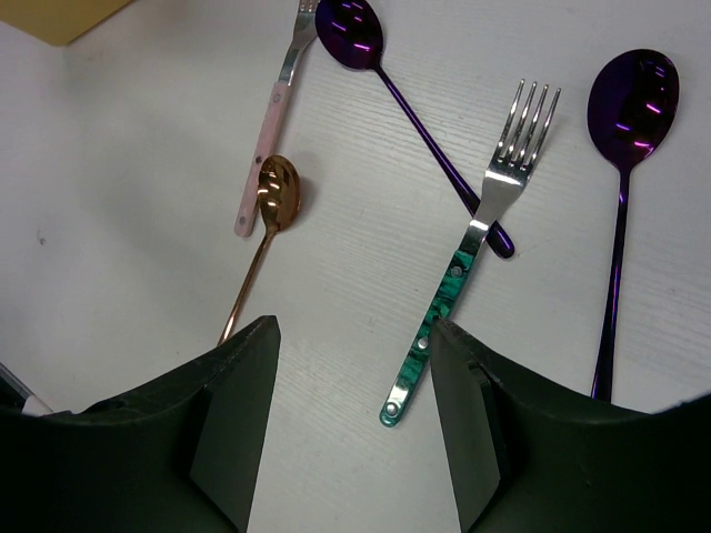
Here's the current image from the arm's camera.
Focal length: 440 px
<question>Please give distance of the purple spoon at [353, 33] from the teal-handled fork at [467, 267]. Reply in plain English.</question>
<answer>~0.167 m</answer>
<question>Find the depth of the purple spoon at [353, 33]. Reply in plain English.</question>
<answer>0.282 m, roughly.</answer>
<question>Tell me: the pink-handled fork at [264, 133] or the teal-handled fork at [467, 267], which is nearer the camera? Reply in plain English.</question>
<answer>It looks like the teal-handled fork is nearer.</answer>
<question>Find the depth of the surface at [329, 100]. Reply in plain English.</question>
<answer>I'd estimate 0.306 m.</answer>
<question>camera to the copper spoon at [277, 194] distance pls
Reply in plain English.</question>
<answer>I'd say 0.290 m.</answer>
